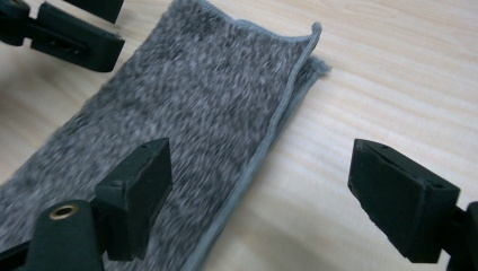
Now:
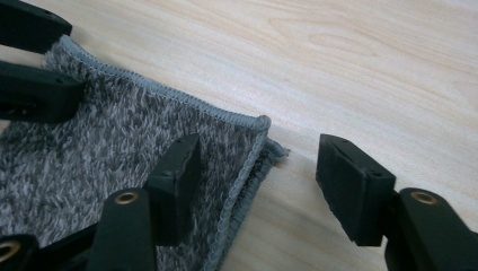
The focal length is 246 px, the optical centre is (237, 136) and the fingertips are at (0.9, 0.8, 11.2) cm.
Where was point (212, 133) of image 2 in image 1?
[279, 51]
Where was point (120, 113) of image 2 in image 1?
[215, 39]
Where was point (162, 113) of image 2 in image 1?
[246, 38]
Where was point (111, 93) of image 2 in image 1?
[210, 26]
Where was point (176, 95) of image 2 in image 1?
[256, 28]
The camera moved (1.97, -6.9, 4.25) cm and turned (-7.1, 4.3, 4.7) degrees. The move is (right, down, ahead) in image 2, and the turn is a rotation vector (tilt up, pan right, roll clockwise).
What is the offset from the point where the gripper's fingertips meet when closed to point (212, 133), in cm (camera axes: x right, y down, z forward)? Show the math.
In image 1: (279, 51)
Lens distortion: small
With the camera's turn undone = (279, 51) rotated by (7.1, -4.3, -4.7) degrees = (253, 14)
Shift in y = 14 - 133 = -119 px
Pixels from centre = 14 - 136 = -122 px
Depth = (focal length * move down - pixels from centre * move ahead) / shift = (246 * (-6.9) - (-122) * 4.25) / (-119) = (-1697.4 - (-518.5)) / (-119) = -1178.9 / (-119) = 9.9 cm
Right of the camera = (x - centre x) * depth / focal length = (212 - 237) * 9.9 / 246 = -1.0 cm
Down from the camera = (y - centre y) * depth / focal length = (133 - 136) * 9.9 / 246 = -0.1 cm
From the fingertips = (right, down, depth) - fingertips = (-1.0, -0.1, 9.9) - (0.9, 0.8, 11.2) = (-1.9, -0.9, -1.3) cm
Is that point where the fingertips would close? maybe
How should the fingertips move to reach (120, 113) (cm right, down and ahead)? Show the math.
In image 1: (215, 39)
Lens distortion: small
With the camera's turn undone = (215, 39) rotated by (7.1, -4.3, -4.7) degrees = (185, 4)
Shift in y = 4 - 113 = -109 px
Pixels from centre = 4 - 136 = -132 px
Depth = (focal length * move down - pixels from centre * move ahead) / shift = (246 * (-6.9) - (-132) * 4.25) / (-109) = (-1697.4 - (-561)) / (-109) = -1136.4 / (-109) = 10.4 cm
Right of the camera = (x - centre x) * depth / focal length = (120 - 237) * 10.4 / 246 = -4.9 cm
Down from the camera = (y - centre y) * depth / focal length = (113 - 136) * 10.4 / 246 = -1.0 cm
From the fingertips = (right, down, depth) - fingertips = (-4.9, -1.0, 10.4) - (0.9, 0.8, 11.2) = (-5.8, -1.8, -0.8) cm
Is that point where the fingertips would close? no
